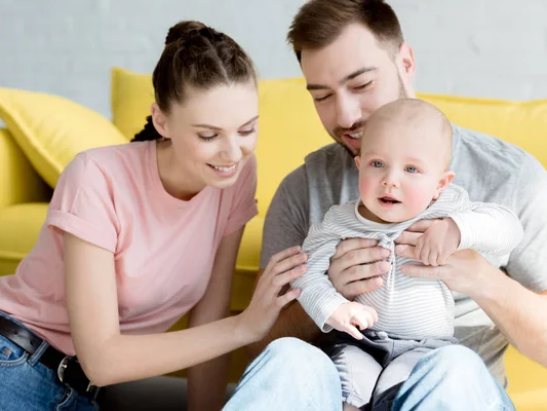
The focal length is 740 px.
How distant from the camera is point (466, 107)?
8.19ft

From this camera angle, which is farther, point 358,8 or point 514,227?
point 358,8

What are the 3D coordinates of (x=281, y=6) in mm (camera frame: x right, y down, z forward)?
(40, -956, 3578)

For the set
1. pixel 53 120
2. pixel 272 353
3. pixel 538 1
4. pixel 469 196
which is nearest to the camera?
pixel 272 353

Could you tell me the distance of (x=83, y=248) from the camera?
1.52m

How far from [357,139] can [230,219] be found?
37 cm

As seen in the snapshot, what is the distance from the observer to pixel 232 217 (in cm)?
180

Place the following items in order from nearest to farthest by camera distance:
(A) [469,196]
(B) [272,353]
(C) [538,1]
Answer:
(B) [272,353] < (A) [469,196] < (C) [538,1]

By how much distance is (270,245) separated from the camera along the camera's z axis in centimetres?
175

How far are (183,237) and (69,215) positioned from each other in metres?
0.27

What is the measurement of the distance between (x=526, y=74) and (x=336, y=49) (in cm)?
203

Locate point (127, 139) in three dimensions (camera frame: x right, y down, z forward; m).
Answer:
(-0.54, -0.25, 2.77)

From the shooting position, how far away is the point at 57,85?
152 inches

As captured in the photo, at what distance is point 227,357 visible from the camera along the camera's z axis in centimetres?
189

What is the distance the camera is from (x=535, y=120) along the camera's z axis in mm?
2383

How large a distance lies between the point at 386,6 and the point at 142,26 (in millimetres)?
2253

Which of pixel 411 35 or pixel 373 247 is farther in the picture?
pixel 411 35

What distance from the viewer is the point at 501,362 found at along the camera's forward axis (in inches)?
65.3

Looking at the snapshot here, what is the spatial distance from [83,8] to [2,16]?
1.47 feet

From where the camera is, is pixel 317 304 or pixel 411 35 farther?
pixel 411 35

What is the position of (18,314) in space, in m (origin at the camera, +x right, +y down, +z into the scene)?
(-0.57, 0.24, 1.66)

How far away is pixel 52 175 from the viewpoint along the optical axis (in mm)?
2391

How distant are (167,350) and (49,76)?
269 centimetres
